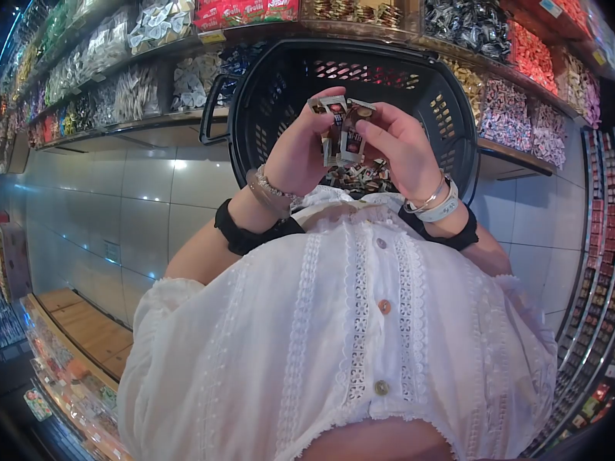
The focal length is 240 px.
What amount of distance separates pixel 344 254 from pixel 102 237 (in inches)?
103.00

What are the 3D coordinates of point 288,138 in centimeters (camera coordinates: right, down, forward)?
(-1.6, -7.9, 19.1)

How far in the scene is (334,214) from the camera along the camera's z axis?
28.8 cm

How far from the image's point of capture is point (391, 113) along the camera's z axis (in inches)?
8.11

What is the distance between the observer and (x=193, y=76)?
729mm

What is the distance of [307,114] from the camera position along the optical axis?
186mm

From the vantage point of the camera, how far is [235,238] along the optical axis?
0.820ft

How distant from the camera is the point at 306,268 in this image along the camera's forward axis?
0.575ft

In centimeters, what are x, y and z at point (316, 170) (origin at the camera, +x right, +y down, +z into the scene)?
(1.0, -6.3, 24.5)

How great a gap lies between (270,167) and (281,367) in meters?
0.17

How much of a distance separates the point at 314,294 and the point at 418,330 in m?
0.08

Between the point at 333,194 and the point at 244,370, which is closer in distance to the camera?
the point at 244,370

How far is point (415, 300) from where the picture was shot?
6.37 inches

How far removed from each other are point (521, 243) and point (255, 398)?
2.11 metres

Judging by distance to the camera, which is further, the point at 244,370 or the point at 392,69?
the point at 392,69

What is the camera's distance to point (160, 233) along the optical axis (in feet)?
5.07

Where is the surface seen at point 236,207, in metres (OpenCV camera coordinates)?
(-0.075, -0.024, 0.242)

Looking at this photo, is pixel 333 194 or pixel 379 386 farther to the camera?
pixel 333 194

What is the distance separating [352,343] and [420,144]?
17.8 cm

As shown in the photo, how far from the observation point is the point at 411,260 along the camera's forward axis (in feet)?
0.61

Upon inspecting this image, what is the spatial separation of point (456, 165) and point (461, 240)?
0.960 ft
